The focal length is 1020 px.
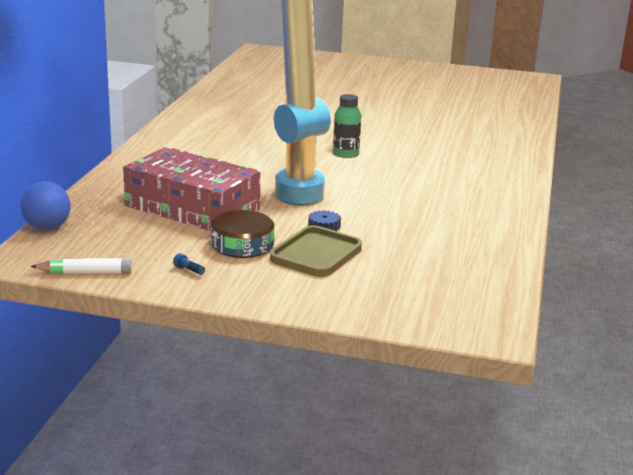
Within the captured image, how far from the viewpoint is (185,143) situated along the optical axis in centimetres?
171.9

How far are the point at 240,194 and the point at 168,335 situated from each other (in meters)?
1.39

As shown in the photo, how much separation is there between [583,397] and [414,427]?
0.46 metres

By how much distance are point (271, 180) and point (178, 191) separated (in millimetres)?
212

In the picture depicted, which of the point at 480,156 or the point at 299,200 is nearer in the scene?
the point at 299,200

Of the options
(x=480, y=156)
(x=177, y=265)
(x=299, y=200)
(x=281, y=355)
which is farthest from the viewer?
(x=281, y=355)

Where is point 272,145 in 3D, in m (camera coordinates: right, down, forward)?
(-0.074, -0.155, 1.727)

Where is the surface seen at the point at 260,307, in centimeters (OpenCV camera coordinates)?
(-6.7, 8.4, 122.7)

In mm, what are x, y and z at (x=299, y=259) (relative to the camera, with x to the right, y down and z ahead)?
(-23, 29, 1340)

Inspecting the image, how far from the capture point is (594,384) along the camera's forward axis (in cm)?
261.2

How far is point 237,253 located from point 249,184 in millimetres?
142

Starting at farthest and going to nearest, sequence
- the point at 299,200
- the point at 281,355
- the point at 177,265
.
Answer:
the point at 281,355 → the point at 299,200 → the point at 177,265

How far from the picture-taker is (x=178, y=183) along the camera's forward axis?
4.629ft

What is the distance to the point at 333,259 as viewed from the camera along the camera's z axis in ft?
4.41

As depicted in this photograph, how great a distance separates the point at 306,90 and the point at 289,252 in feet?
0.81

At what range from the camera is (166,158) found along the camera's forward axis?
4.871 ft

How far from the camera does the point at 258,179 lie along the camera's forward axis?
146.0cm

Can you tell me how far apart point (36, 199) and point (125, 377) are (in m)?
1.27

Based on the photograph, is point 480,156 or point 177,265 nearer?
point 177,265

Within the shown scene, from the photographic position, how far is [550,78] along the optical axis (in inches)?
84.63

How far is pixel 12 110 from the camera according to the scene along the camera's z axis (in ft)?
6.64

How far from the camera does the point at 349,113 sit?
1.66 metres
